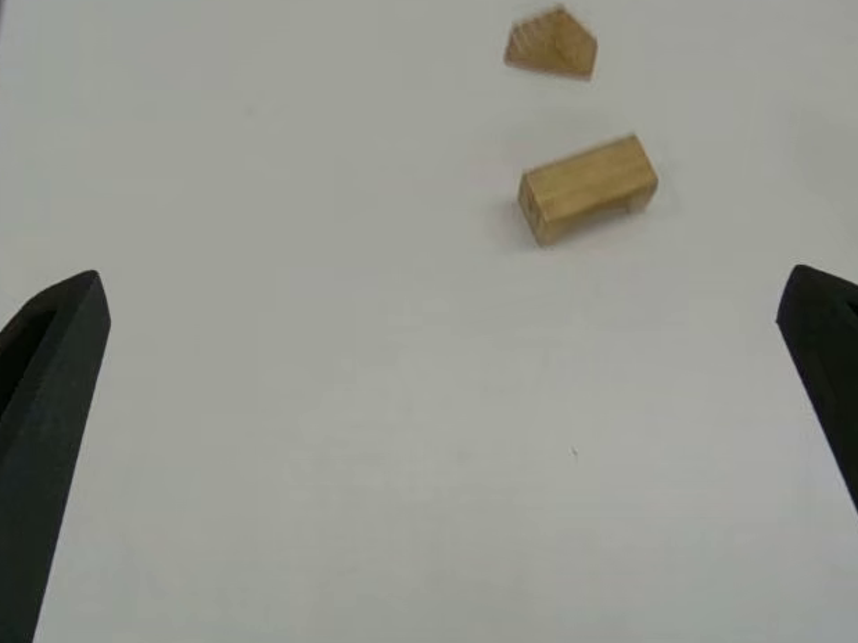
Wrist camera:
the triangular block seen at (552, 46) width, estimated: 4.8 centimeters
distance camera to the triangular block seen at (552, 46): 47.3 centimeters
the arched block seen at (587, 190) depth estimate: 42.9 centimeters
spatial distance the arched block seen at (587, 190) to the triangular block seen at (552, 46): 9.5 centimeters
